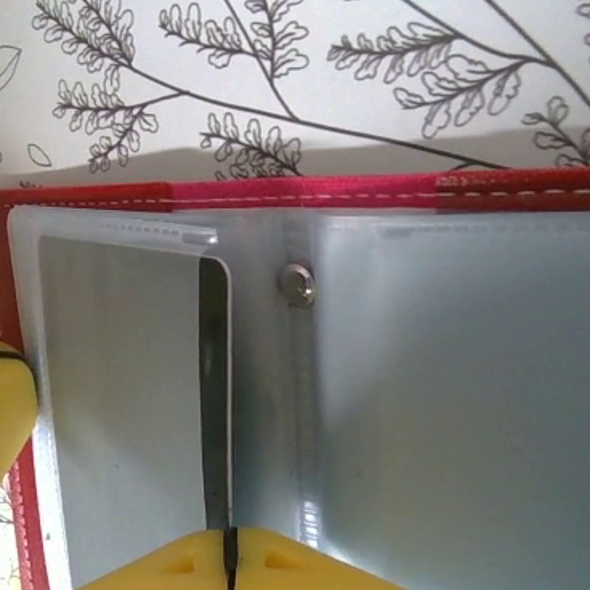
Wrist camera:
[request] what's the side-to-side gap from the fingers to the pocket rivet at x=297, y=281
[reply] right 1.1 cm
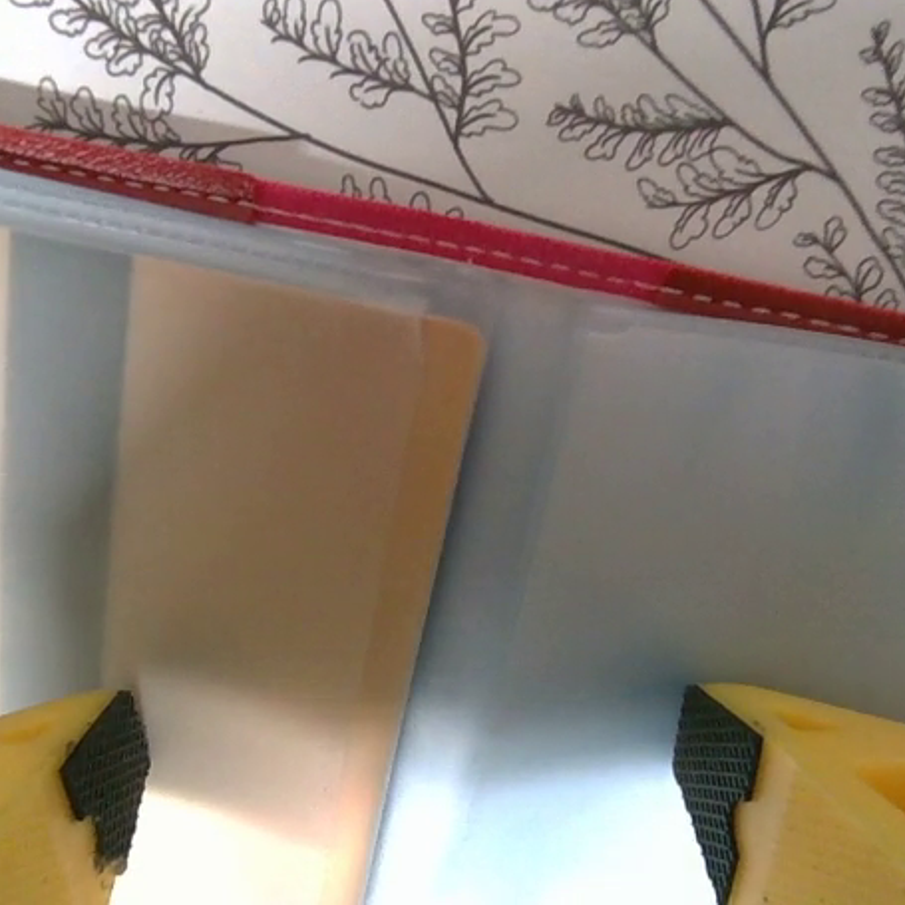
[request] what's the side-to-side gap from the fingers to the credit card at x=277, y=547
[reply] left 1.5 cm
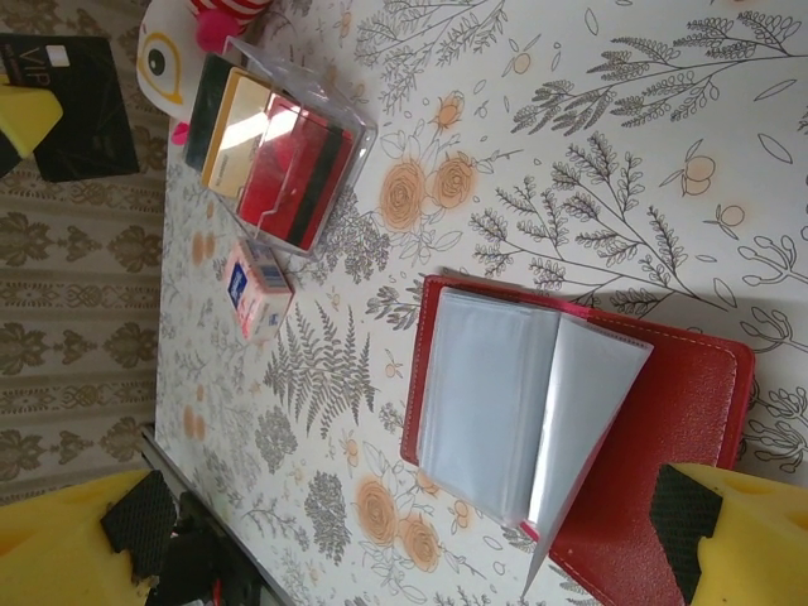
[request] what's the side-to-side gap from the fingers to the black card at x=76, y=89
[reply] left 19.8 cm
